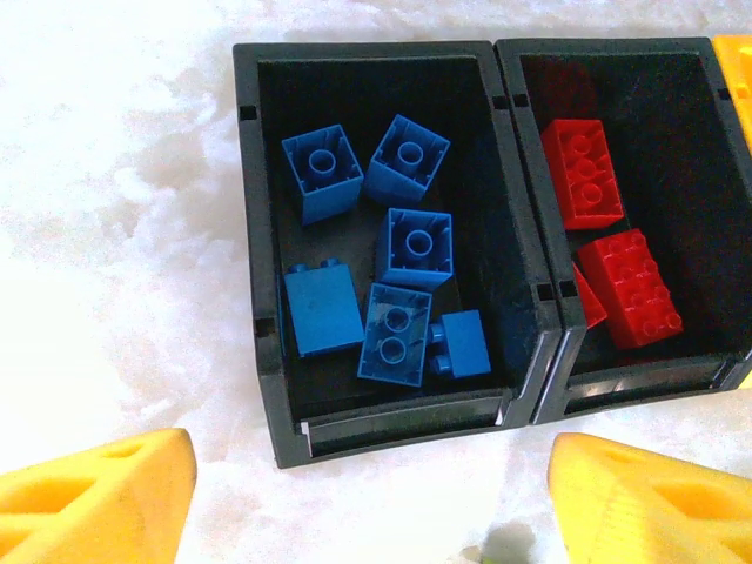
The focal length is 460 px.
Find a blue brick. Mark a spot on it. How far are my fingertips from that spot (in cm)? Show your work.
Where the fingertips would meet: at (372, 454), depth ≈ 9.4 cm
Blue brick: at (327, 173), depth ≈ 22.7 cm
Forward = object depth - fingertip depth = 22.7 - 9.4 = 13.3 cm
Right of the fingertips ≈ -2.1 cm
Down from the fingertips ≈ -8.9 cm
Distance = √(forward² + right² + down²) = √(13.3² + (-2.1)² + (-8.9)²) = 16.1 cm
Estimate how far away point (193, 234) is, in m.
0.254
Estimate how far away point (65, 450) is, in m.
0.219
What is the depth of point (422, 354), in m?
0.229
